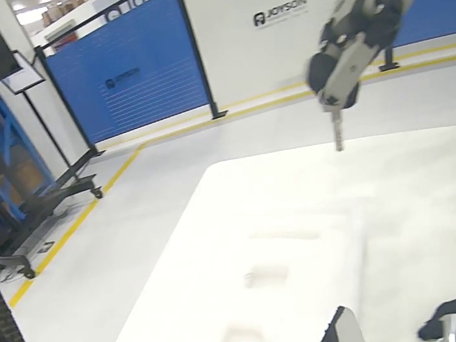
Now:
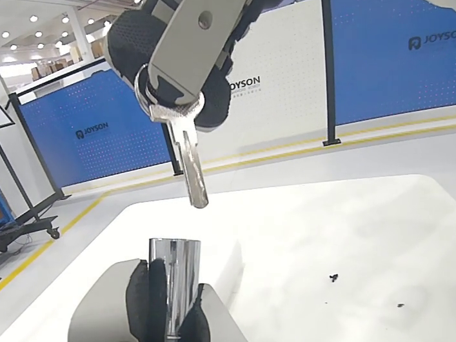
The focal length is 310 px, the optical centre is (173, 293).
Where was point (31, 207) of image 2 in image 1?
[70, 166]
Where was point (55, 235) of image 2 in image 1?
[98, 195]
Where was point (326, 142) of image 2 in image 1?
[382, 67]
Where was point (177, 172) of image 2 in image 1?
[216, 115]
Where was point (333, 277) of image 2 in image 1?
out of view
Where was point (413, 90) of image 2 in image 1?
out of view
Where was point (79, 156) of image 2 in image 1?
[110, 108]
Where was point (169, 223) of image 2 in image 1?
[264, 183]
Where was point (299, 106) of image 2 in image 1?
hidden
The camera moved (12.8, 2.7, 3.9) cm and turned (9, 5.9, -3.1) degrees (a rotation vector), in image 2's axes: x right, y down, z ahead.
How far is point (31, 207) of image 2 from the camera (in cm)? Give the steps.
In image 1: (70, 166)
Lens distortion: small
With the camera's turn undone = (70, 166) rotated by (-9, -5.9, 3.1) degrees = (45, 210)
Shift in x = 45 - 31 = 14 px
Pixels from centre = 45 - 173 = -128 px
Depth = (focal length * move right - pixels from centre * move ahead) / shift = (310 * 12.8 - (-128) * 3.9) / 14 = (3968 - (-499.2)) / 14 = 4467.2 / 14 = 319.1 cm
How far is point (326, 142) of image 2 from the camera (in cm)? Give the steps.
In image 1: (382, 67)
Lens distortion: too large to triangulate
Depth: about 261.6 cm
